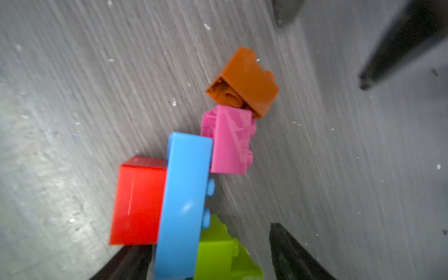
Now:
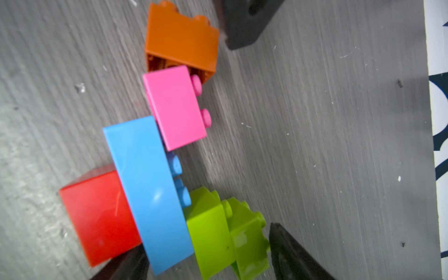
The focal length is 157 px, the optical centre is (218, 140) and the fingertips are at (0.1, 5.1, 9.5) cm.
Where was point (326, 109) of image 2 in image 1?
[364, 102]
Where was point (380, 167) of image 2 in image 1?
[418, 156]
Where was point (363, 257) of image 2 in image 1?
[405, 245]
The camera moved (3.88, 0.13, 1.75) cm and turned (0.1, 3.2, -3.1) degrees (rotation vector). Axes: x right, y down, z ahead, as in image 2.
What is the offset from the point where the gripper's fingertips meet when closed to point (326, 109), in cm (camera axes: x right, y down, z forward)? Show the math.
Match in image 1: (364, 102)
Lens distortion: small
With the camera's turn undone = (364, 102) rotated by (-0.1, -3.2, 3.1) degrees = (350, 111)
Disparity in x = 350 - 326 = 24 px
Pixels from centre = 350 - 218 = 132 px
Depth = (focal length * move right - pixels from centre * move ahead) / disparity = (157 * 3.88 - 132 * 1.75) / 24 = (609.16 - 231) / 24 = 378.16 / 24 = 15.8 cm
Right of the camera = (x - centre x) * depth / focal length = (326 - 218) * 15.8 / 157 = 10.9 cm
Down from the camera = (y - centre y) * depth / focal length = (109 - 140) * 15.8 / 157 = -3.1 cm
Offset = (right, down, depth) - fingertips = (10.9, -3.1, 15.8) - (0.1, 5.1, 9.5) = (10.8, -8.2, 6.3) cm
Would the fingertips close on that exact spot? no
